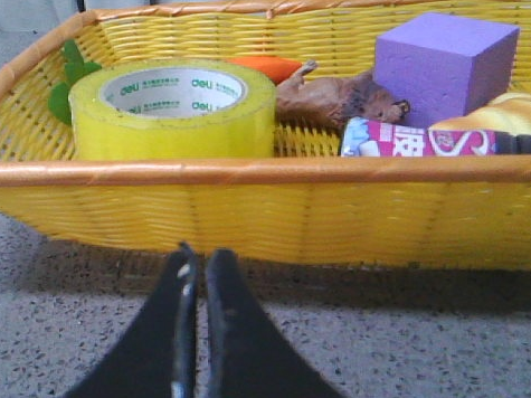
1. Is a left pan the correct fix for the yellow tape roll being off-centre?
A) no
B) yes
B)
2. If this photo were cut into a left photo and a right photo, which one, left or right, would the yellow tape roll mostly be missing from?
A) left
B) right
B)
